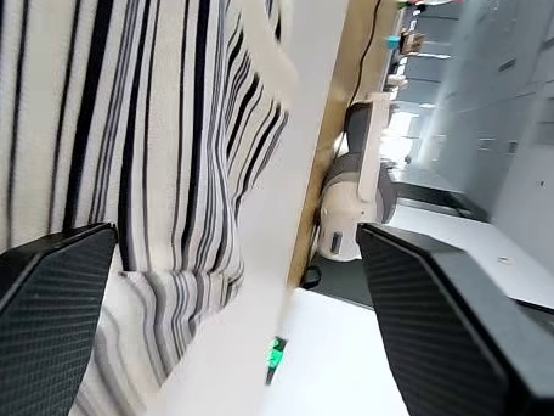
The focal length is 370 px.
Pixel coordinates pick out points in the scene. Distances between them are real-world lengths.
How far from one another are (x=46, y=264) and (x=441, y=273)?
0.236 ft

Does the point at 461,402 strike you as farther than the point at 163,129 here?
No

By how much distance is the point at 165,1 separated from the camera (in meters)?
0.106

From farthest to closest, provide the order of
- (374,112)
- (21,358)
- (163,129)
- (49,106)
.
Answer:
1. (374,112)
2. (163,129)
3. (49,106)
4. (21,358)

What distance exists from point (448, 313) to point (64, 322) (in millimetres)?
72

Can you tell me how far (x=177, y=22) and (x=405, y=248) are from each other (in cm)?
9.3

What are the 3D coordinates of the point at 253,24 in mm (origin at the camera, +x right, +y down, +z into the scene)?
(-11, -82, 166)

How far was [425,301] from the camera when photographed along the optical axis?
0.071 meters

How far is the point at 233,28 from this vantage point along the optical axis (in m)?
0.149

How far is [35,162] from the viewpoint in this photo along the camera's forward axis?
79 millimetres

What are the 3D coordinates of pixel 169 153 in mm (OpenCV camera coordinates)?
(-37, -19, 125)

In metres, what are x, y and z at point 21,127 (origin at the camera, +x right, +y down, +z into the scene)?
(-0.055, -0.017, 0.075)

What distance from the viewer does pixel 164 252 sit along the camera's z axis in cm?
13.6

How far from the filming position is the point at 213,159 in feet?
0.498

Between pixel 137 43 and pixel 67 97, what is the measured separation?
28 mm

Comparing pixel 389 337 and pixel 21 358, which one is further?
pixel 389 337

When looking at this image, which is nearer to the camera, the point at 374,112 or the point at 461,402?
the point at 461,402

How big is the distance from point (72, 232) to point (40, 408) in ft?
0.126

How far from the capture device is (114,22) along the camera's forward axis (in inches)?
3.55

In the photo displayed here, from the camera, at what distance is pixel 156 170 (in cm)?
12.0

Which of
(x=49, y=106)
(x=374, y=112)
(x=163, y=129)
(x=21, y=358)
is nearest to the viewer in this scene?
(x=21, y=358)

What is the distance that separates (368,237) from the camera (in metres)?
0.097

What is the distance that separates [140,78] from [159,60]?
10 millimetres
